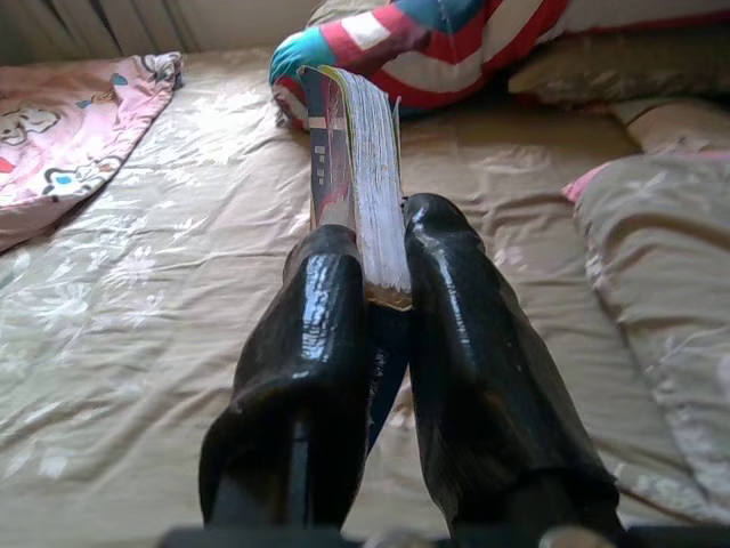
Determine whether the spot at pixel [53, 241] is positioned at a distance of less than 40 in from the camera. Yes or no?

Yes

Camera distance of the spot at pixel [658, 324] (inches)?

~17.1 in

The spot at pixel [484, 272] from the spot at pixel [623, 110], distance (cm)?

~91.4 cm

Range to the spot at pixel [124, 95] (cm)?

~109.1 cm

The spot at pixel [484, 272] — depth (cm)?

~6.8 cm

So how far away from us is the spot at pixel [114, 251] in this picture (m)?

~0.715 m

